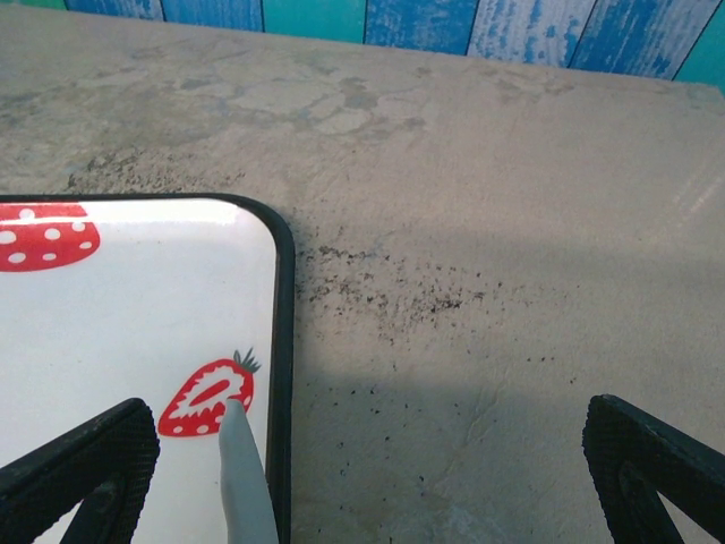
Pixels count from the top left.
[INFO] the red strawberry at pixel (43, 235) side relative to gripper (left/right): left
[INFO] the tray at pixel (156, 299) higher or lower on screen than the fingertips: higher
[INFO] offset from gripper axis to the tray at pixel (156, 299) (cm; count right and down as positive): [-9.8, 3.4]
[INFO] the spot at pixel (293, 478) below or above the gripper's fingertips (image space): below
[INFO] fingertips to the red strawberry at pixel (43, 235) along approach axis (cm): 13.2
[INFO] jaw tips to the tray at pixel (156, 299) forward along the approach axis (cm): 10.3
